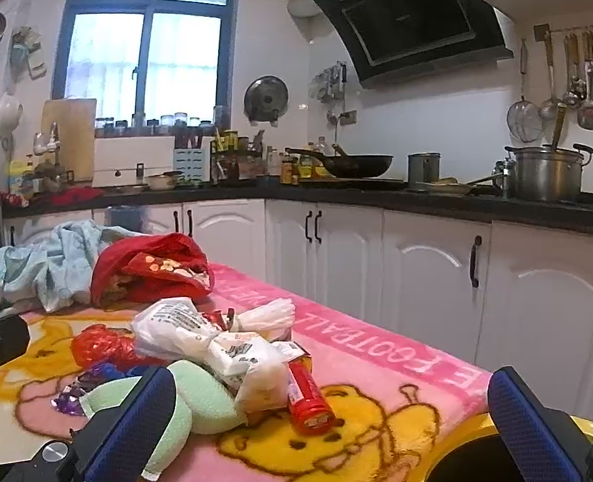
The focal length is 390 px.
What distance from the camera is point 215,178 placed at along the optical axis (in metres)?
2.25

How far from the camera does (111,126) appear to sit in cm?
200.6

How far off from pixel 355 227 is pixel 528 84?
0.87 m

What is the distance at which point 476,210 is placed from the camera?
84.9 centimetres

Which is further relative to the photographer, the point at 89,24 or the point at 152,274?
the point at 89,24

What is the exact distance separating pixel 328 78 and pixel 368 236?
1456 mm

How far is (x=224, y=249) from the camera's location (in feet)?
5.86

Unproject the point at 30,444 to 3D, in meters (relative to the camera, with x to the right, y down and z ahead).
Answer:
(-0.240, 0.170, 0.240)

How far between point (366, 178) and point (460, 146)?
1.413 feet

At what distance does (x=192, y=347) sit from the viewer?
1.097 ft

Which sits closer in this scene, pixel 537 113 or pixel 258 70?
pixel 537 113

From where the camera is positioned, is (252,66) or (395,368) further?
(252,66)

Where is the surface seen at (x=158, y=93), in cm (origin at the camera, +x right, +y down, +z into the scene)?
(-87.7, -92.6, 217.7)

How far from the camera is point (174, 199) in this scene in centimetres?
166.1

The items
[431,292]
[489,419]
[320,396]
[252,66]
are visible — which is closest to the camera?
[320,396]

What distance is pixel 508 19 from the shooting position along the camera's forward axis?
3.788ft

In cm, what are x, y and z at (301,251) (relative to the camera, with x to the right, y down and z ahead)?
(2.1, 4.2, 161.6)

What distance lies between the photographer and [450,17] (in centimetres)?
126.7

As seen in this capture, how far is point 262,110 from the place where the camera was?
7.748 feet

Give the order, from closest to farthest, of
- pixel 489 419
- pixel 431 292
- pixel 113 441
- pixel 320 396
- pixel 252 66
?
pixel 113 441
pixel 320 396
pixel 489 419
pixel 431 292
pixel 252 66

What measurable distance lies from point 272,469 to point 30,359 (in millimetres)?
360

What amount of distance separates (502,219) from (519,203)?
0.07 metres

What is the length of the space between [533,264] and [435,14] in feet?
3.80
